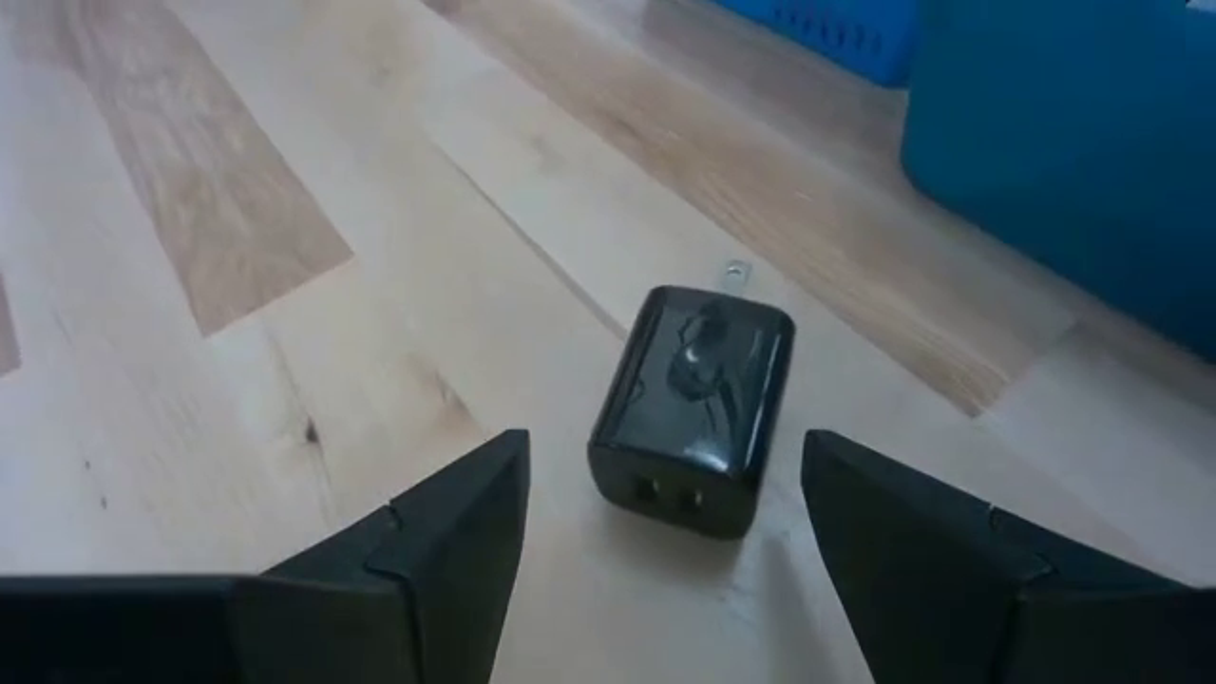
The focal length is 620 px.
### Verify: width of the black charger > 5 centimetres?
No.

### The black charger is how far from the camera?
Approximately 10.6 centimetres.

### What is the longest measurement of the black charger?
Approximately 4.7 centimetres.

